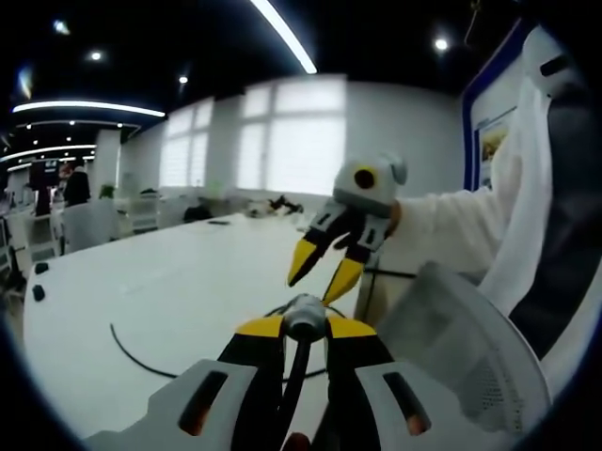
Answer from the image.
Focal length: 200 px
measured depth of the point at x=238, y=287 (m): 0.55
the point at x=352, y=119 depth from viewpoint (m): 2.07
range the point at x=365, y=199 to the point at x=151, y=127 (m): 5.01
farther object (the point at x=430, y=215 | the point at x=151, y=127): point at x=151, y=127
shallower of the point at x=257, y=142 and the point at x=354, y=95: point at x=354, y=95
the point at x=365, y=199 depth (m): 0.22
